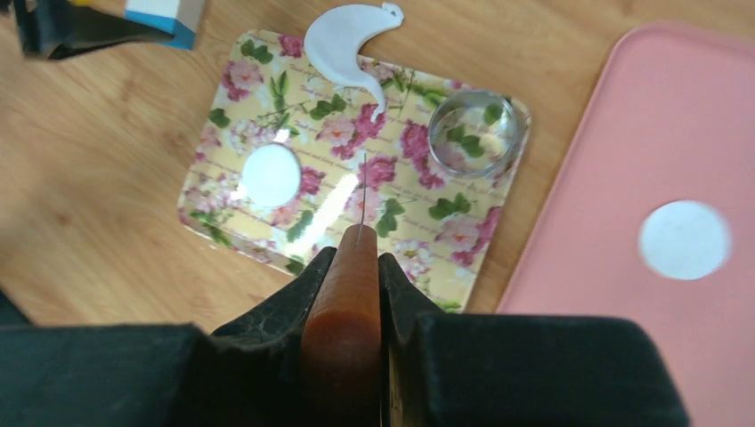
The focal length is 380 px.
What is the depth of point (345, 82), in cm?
33.4
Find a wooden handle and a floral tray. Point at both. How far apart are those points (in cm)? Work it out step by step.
Wooden handle: pixel (339, 356), depth ≈ 8.4 cm
Floral tray: pixel (431, 211), depth ≈ 34.3 cm
Difference across the image ≈ 6.7 cm
Depth difference = 34.3 - 8.4 = 25.9 cm
Total distance = √(difference across the image² + depth difference²) = √(6.7² + 25.9²) = 26.8 cm
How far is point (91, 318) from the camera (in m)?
0.419
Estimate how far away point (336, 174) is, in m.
0.363
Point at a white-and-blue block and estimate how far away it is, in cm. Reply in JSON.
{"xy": [179, 17], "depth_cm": 38.5}
